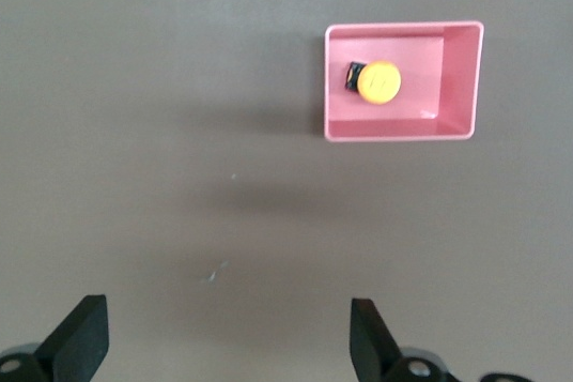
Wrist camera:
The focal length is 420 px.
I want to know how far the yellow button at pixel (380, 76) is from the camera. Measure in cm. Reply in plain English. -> The camera sees the yellow button at pixel (380, 76) at a depth of 37.2cm.
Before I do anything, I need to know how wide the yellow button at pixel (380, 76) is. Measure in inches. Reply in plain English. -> Side to side, the width of the yellow button at pixel (380, 76) is about 1.5in.
